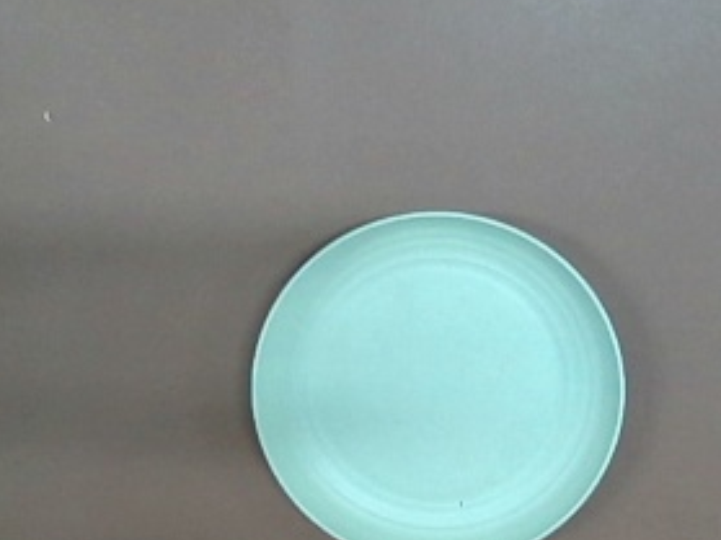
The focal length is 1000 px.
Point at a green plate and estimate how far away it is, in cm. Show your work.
Position in the image: (438, 378)
Opposite edges: (254, 390), (624, 390)
Size in pixels = 624 − 254 = 370 px
True size ≈ 22.5 cm
Distance = focal length × true size / size in pixels = 1000 × 22.5 / 370 = 60.8 cm
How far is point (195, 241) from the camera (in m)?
0.609
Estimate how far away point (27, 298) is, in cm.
62.3
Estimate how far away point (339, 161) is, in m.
0.593
